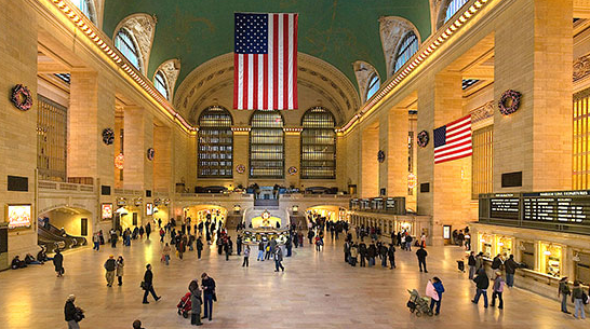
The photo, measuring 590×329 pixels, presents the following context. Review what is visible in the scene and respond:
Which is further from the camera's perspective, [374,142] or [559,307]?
[374,142]

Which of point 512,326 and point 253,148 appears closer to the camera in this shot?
point 512,326

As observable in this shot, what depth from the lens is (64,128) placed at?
102 feet

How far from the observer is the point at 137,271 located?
13.5 meters

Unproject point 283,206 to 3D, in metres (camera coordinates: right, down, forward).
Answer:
(-1.22, 4.29, 38.40)

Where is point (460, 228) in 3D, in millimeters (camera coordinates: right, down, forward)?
(9799, 3811, 23280)

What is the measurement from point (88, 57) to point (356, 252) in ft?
59.4

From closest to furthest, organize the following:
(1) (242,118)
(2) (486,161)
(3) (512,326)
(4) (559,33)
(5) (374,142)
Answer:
(3) (512,326)
(4) (559,33)
(2) (486,161)
(5) (374,142)
(1) (242,118)

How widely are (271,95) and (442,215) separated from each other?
1223 cm

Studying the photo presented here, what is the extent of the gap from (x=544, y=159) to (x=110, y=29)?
24045 mm

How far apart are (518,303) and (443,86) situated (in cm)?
1584

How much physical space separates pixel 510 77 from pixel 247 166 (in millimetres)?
36253

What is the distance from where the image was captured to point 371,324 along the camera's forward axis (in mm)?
8364

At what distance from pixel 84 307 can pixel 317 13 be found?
2817 cm

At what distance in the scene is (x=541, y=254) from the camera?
39.8 ft

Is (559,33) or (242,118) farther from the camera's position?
(242,118)

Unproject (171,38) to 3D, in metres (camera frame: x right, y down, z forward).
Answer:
(-10.53, -10.71, 31.66)

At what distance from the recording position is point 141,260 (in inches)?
628

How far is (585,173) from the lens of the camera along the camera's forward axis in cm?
1984

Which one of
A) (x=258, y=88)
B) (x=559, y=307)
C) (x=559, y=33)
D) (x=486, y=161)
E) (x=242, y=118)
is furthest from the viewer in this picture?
(x=242, y=118)

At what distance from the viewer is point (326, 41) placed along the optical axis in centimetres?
3535

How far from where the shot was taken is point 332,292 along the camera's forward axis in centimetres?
1106

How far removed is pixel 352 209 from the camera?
119 feet
